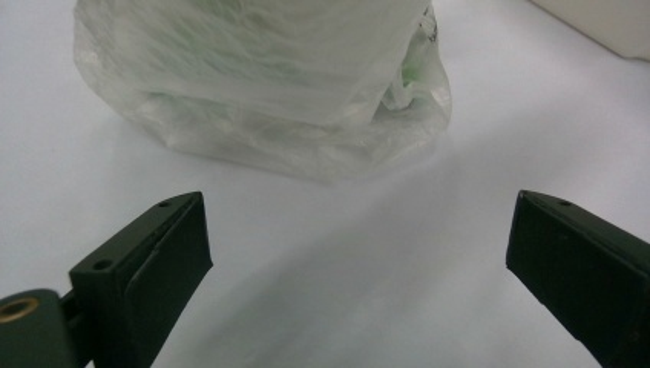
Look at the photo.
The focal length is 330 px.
[request] From the camera's viewpoint, is the point at (436, 137) closer in than the point at (105, 347)? Return a boolean.
[reply] false
[request] Work out how far the point at (357, 190) is from the point at (598, 342).
[reply] roughly 10.6 cm
[request] Depth estimate for the point at (357, 190), please.
[reply] roughly 16.2 cm
[request] How far are the point at (105, 347) and the point at (403, 330) from each other?
[reply] roughly 10.4 cm
[request] depth of the point at (163, 279)
[reply] roughly 7.3 cm
[request] What's the as-the-crow-flies distance from the point at (436, 137) to the point at (163, 279)?
[reply] roughly 15.5 cm
